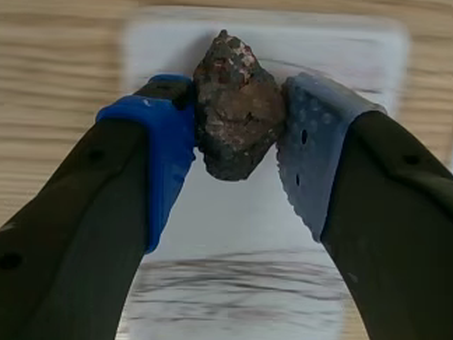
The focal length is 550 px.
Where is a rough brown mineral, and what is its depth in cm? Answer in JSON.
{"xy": [234, 121], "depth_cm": 13.7}
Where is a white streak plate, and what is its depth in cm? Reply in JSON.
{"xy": [252, 256], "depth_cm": 14.6}
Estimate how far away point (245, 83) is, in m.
0.136
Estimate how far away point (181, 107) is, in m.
0.131
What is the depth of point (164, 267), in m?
0.147
